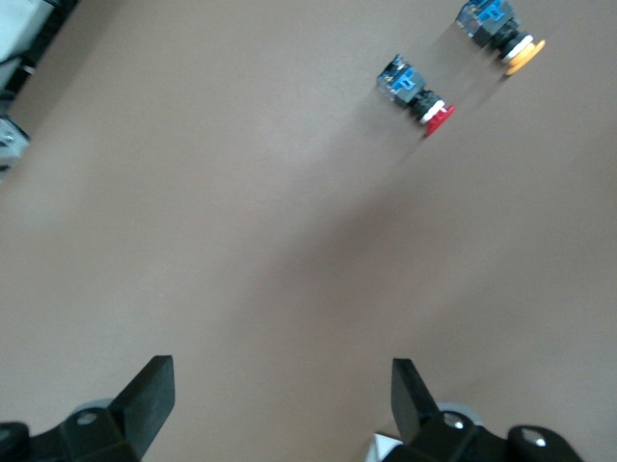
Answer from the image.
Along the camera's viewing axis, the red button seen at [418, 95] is 0.363m out.
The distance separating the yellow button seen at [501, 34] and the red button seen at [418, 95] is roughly 0.092m.
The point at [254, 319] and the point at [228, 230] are 0.116m apart.
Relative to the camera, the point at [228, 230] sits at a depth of 0.440m.
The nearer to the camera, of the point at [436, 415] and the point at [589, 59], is the point at [436, 415].
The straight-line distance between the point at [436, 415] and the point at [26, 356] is 0.587m.
